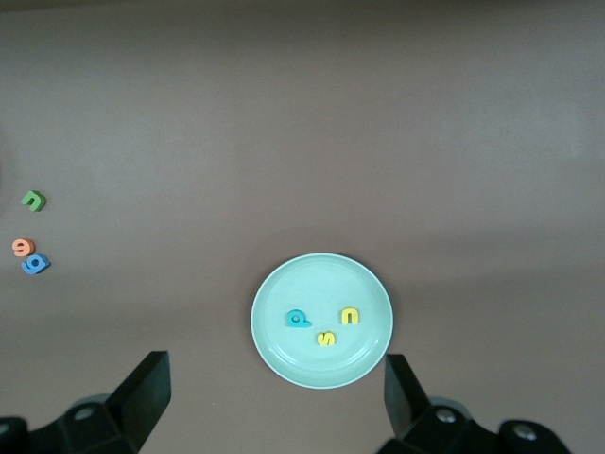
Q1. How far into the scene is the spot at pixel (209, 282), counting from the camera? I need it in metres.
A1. 0.533m.

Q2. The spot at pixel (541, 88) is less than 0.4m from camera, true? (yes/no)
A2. No.

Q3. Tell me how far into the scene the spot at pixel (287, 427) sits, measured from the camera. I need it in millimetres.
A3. 554mm.

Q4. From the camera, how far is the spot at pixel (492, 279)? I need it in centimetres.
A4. 52.1cm.

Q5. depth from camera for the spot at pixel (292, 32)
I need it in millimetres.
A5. 492mm.

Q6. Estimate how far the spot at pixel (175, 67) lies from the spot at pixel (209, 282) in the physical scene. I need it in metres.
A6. 0.304m.

